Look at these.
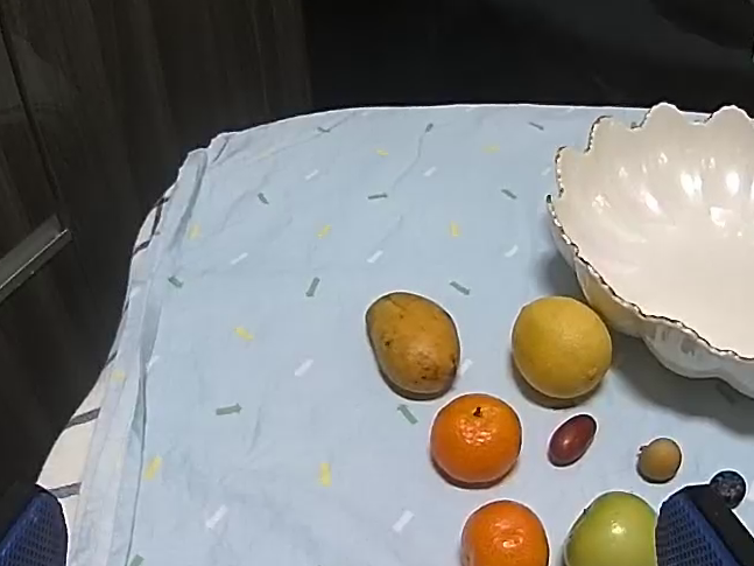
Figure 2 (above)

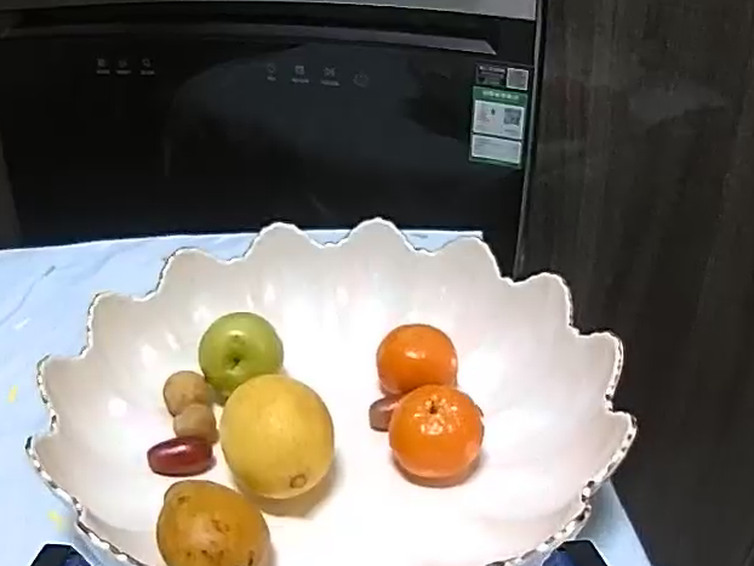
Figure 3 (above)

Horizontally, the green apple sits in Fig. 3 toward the left.
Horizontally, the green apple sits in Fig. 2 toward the right.
